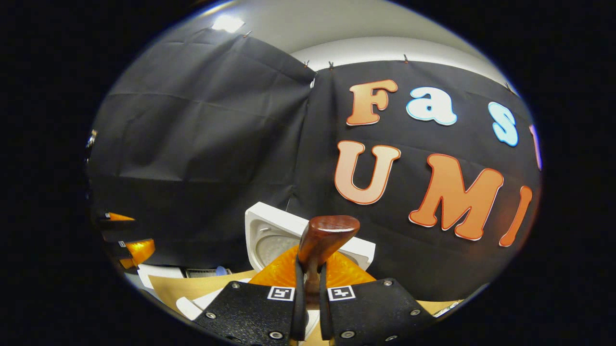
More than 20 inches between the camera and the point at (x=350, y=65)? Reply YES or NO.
YES

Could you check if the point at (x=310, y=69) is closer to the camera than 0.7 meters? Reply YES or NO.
NO

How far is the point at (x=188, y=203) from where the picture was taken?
661 millimeters

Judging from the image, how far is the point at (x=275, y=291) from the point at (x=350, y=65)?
1216 millimeters

